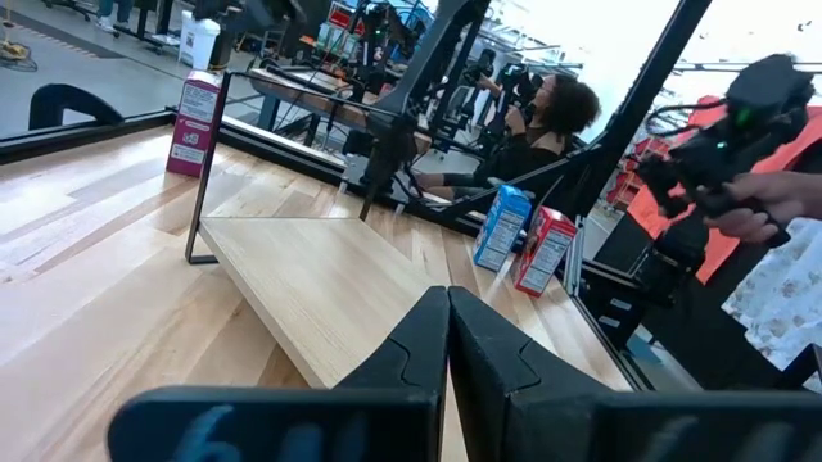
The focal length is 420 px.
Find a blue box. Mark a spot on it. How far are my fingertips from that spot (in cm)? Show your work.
Where the fingertips would meet: pixel (452, 306), depth ≈ 11.0 cm
Blue box: pixel (509, 211), depth ≈ 63.9 cm
Ahead = object depth - fingertip depth = 63.9 - 11.0 = 52.9 cm
Right of the fingertips ≈ 13.7 cm
Down from the fingertips ≈ -5.5 cm
Straight-line distance = √(ahead² + right² + down²) = √(52.9² + 13.7² + (-5.5)²) = 54.9 cm
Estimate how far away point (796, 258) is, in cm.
227.5
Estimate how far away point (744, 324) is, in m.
2.49
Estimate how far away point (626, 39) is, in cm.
359.3
